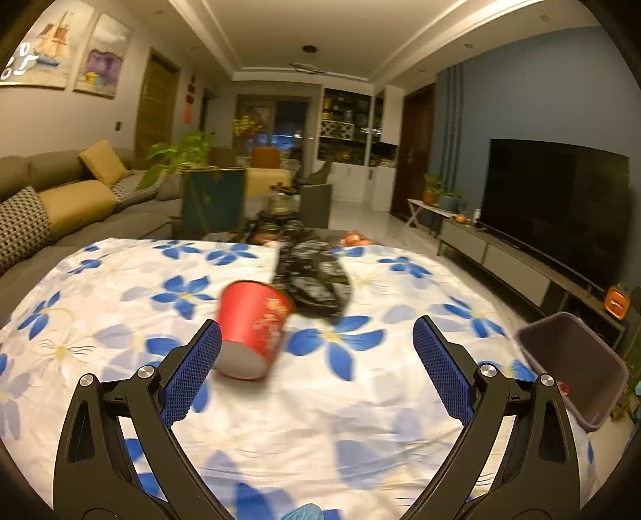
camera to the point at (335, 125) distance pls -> 4.27 metres
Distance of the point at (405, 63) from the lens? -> 2.55 metres
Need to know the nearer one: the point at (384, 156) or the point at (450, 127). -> the point at (450, 127)
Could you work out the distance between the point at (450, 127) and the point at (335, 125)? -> 2.49 metres
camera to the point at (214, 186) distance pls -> 0.49 metres
